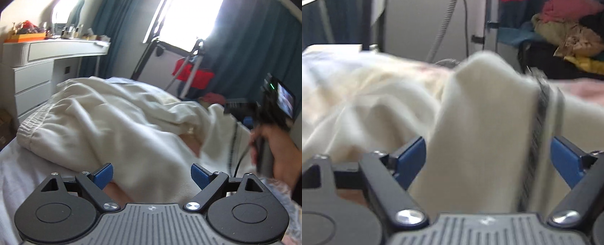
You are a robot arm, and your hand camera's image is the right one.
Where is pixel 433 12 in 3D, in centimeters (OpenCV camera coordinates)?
(-13.7, -67.7, 155.8)

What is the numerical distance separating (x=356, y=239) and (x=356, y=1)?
180.1cm

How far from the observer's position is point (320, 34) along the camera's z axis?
165.2 centimetres

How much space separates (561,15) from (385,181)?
129.5 centimetres

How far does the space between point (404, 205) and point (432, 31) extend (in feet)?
5.50

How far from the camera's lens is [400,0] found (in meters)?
1.55

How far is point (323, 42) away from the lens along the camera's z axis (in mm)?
1688

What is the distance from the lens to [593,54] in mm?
964

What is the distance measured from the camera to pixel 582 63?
0.95 m

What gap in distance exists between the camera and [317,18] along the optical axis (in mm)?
1579

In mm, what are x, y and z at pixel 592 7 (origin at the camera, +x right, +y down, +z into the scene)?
(685, -556, 1102)

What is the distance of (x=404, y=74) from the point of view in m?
0.44

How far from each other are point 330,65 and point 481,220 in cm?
51.0

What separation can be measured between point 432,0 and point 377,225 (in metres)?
1.65

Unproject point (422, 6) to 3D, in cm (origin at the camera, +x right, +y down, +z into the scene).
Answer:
(-20.7, -71.1, 154.9)

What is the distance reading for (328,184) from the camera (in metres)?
0.07

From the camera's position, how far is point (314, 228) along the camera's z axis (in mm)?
54

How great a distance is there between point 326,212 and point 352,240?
0.042 ft
